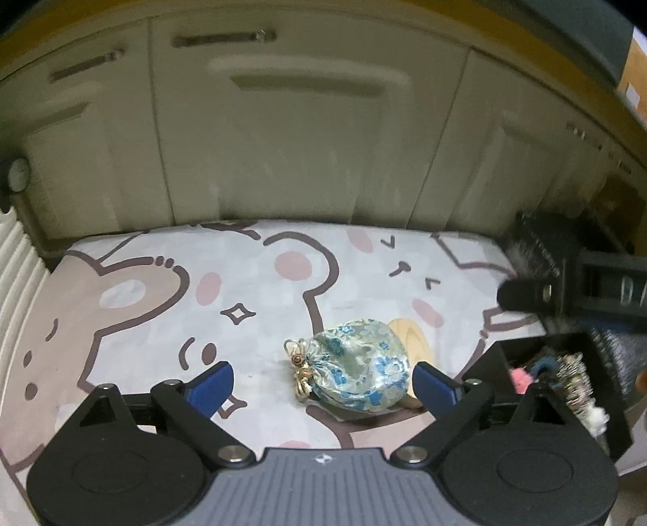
The image puts the spot at 436,157 at a depth of 32.6 cm.
Going straight from the spot at 436,157 to the spot at 251,370 covers 31.2 cm.
From the lens, the spot at 251,370 is about 24.9 cm away.
In the real scene, the spot at 339,219 and the spot at 236,299 are separated by 17.3 cm, point to point.
